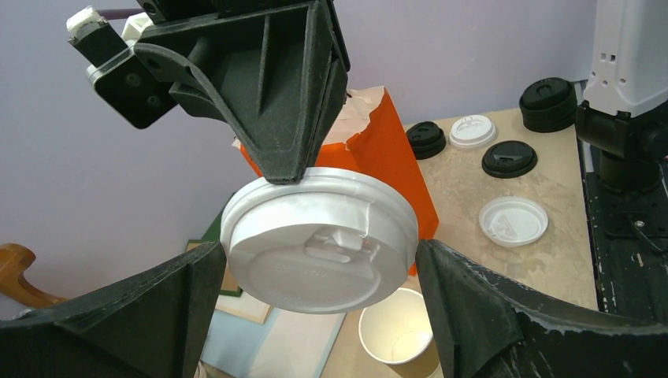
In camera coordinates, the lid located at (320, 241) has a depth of 124 millimeters.
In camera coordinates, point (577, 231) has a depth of 462 millimeters.
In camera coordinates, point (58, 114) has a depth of 571 millimeters.
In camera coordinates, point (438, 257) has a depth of 132 millimeters.
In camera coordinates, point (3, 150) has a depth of 514 millimeters.
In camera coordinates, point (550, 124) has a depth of 607 millimeters.
